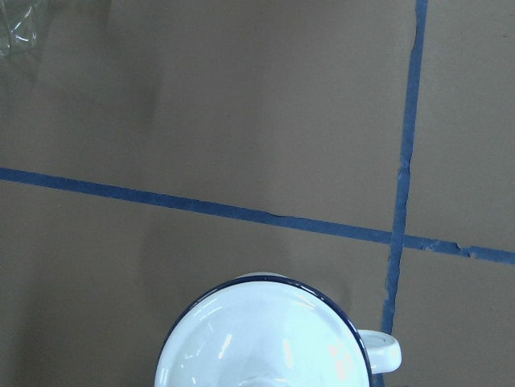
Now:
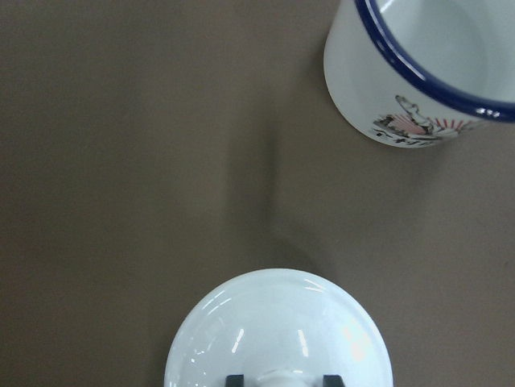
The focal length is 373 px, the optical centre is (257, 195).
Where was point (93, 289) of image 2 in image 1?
out of view
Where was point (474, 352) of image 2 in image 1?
out of view
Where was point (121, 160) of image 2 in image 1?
out of view
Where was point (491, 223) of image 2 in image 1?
out of view
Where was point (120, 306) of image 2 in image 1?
out of view
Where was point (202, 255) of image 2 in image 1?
out of view
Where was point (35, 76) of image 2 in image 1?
out of view
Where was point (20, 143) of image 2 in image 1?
out of view
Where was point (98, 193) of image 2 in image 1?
out of view
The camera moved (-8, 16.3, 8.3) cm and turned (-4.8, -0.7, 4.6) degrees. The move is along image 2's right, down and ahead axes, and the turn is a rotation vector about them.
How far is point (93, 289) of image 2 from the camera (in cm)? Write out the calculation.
In image 1: out of view, so can't triangulate
Depth by eye ≈ 21.1 cm
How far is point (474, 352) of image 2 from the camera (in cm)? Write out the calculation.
In image 1: out of view, so can't triangulate
Depth by eye ≈ 20.6 cm
